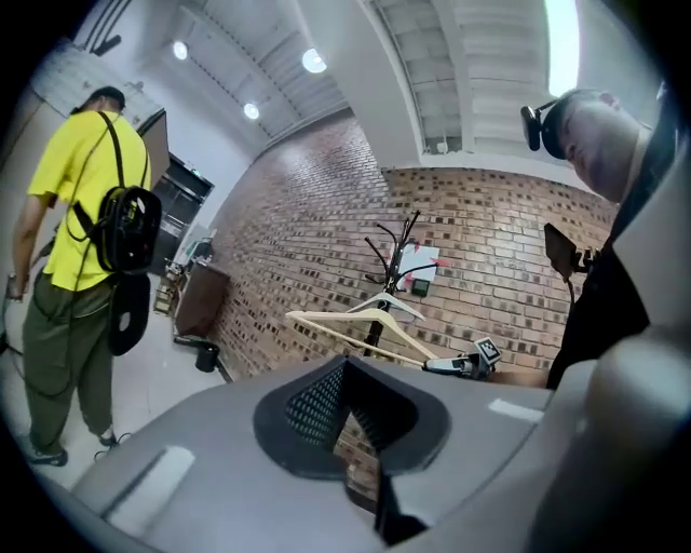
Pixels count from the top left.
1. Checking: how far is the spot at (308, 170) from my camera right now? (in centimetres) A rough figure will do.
roughly 210 cm
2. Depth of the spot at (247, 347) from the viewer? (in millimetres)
roughly 1347 mm
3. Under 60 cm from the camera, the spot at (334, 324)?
no
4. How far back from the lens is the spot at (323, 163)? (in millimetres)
roughly 1974 mm
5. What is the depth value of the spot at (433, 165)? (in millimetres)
roughly 1126 mm
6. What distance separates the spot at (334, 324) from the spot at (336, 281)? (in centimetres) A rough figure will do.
roughly 30 cm
